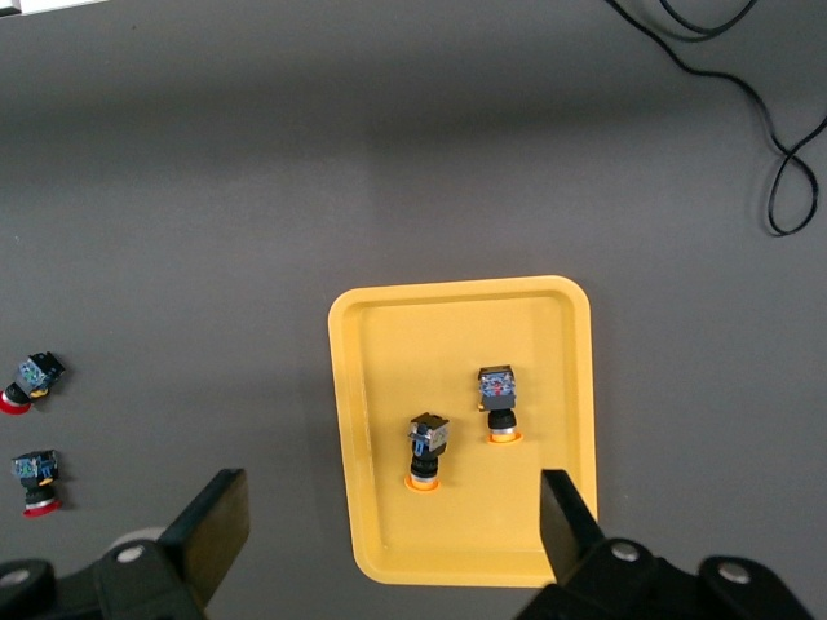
> In this image, is the yellow tray seen at column 411, row 348 narrower than 50 centimeters?
yes
> What's the depth of the yellow tray seen at column 411, row 348 in this frame? No need to be exact.
It's roughly 54 centimeters from the lens.
